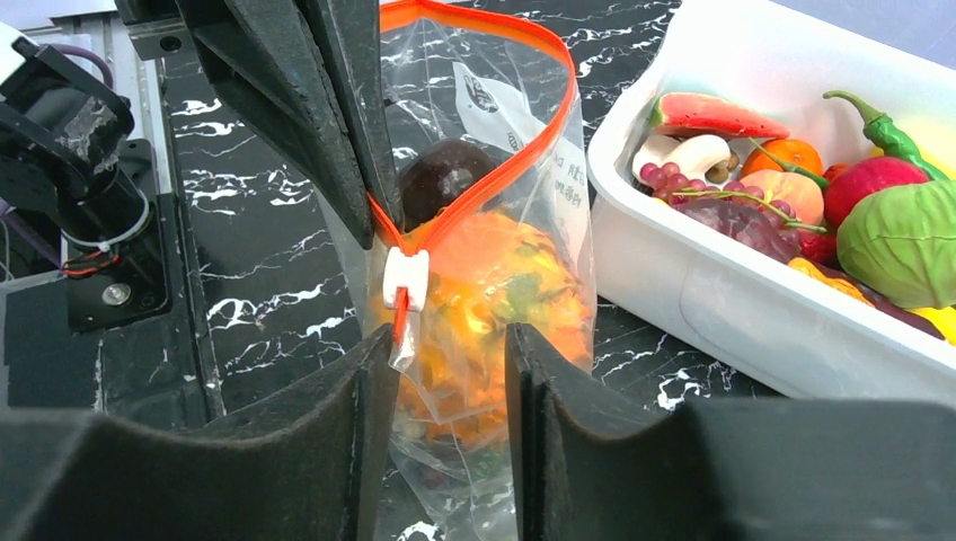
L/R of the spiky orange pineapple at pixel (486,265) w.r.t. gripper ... Right.
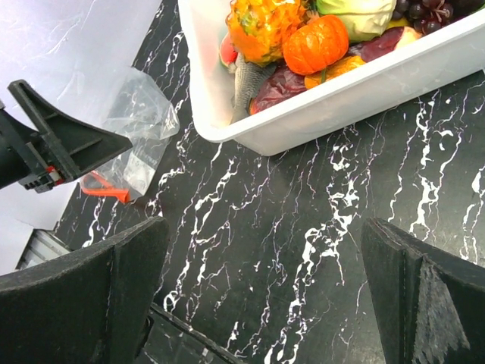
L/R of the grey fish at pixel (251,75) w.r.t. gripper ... Left.
